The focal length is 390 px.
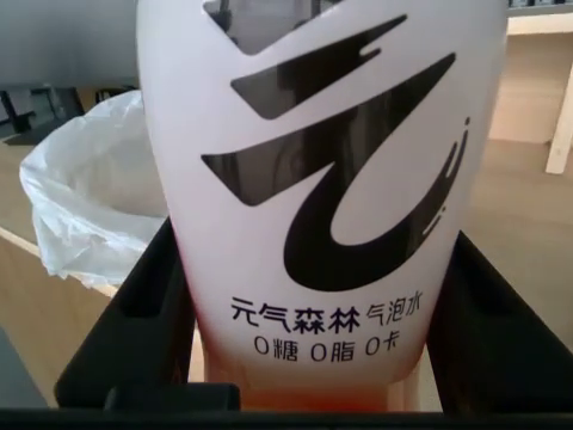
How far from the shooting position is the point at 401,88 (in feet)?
0.19

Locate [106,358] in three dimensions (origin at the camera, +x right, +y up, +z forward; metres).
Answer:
(-0.032, -0.026, 0.070)

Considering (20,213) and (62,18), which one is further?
(62,18)

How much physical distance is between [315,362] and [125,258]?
1.024 ft

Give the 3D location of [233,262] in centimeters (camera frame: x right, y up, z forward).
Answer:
(-1.0, -0.9, 7.3)

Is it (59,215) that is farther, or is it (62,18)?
(62,18)

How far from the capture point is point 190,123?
62 millimetres

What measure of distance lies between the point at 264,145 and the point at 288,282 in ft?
0.09

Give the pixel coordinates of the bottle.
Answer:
(326,179)

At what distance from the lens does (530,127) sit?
55.9 cm

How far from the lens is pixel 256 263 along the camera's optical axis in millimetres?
71

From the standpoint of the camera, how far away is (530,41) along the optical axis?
512 millimetres

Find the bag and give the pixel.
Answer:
(91,196)

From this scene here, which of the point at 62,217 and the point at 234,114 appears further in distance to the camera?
the point at 62,217

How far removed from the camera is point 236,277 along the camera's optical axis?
74 mm

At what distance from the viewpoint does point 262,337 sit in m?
0.08

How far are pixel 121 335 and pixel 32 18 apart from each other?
41.63 inches

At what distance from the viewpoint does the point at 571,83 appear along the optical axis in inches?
16.76

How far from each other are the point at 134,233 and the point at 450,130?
0.36 meters
